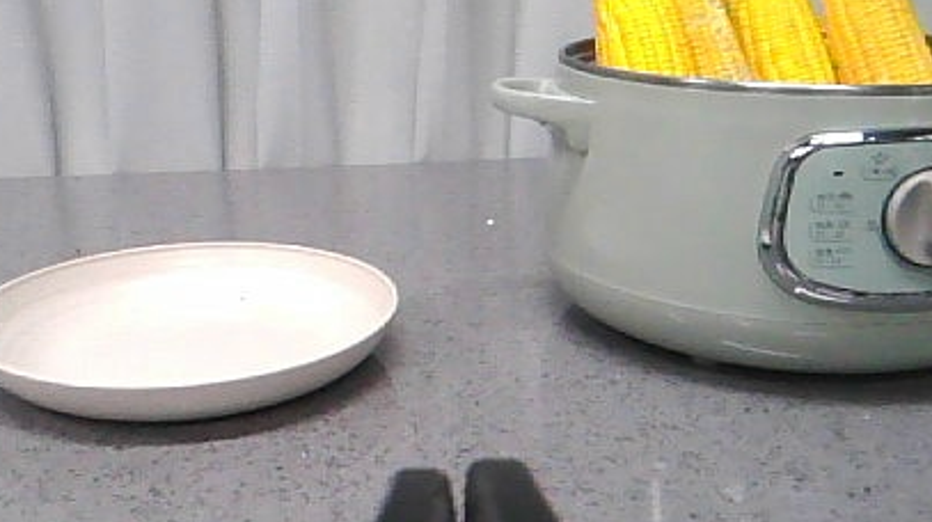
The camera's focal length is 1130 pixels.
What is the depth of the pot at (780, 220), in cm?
47.7
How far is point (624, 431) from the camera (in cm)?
46.3
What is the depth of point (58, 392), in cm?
44.6
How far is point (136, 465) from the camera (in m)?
0.43
